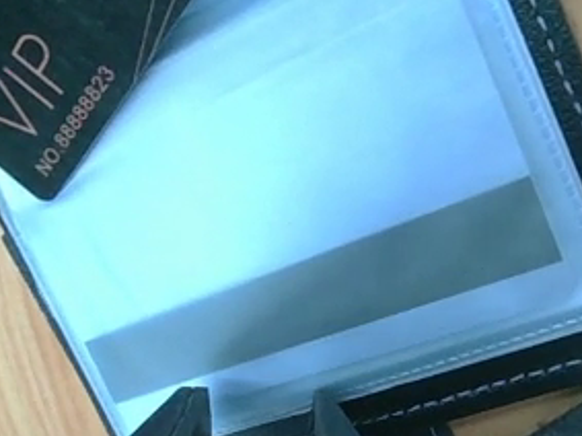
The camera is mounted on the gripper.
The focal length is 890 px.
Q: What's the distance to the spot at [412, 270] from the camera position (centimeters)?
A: 13.2
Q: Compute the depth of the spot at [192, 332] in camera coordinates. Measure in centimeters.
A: 15.0
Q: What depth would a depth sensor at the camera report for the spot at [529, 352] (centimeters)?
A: 13.2
